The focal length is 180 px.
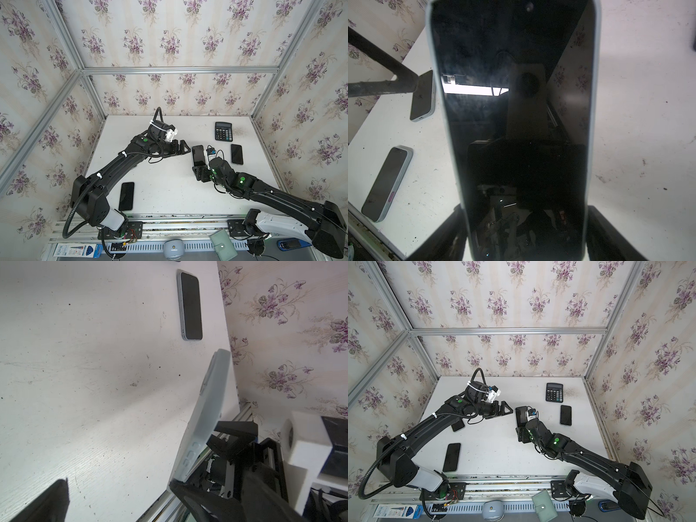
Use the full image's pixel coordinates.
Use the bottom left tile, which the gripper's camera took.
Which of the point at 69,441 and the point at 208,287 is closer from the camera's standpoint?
the point at 69,441

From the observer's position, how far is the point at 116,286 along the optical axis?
304 millimetres

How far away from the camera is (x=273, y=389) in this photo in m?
0.676

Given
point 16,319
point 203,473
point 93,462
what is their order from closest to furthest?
point 16,319 < point 93,462 < point 203,473

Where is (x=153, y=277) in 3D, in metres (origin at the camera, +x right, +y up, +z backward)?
(-0.045, 0.223, -0.367)

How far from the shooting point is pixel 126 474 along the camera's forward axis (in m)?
0.328

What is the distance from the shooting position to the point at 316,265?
1.635 ft

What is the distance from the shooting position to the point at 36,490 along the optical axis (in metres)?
0.227

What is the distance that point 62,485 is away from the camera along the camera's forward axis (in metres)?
0.086

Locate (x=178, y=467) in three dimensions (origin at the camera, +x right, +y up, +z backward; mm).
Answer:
(3, -61, -159)

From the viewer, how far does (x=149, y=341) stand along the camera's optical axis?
0.363 m

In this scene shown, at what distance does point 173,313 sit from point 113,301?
154 millimetres

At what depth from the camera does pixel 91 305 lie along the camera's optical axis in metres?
0.273

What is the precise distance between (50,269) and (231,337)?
1.984ft

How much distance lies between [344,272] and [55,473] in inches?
28.89

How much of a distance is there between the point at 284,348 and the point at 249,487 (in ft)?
2.056

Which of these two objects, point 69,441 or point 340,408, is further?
point 340,408
